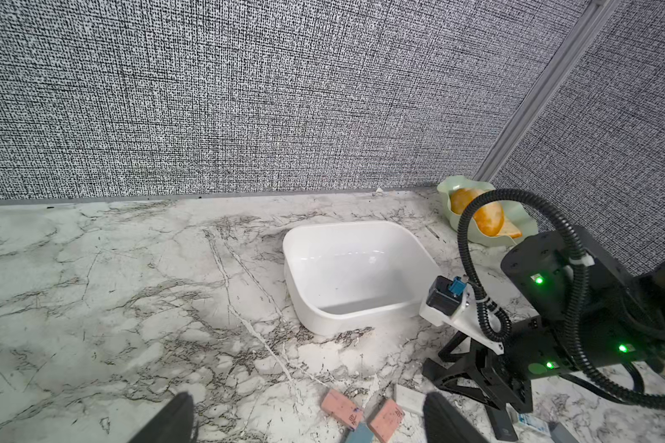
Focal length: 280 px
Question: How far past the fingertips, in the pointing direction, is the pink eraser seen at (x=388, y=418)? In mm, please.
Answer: 149

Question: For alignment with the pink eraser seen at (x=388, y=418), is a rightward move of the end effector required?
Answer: yes

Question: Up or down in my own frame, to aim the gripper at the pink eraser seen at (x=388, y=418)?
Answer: down

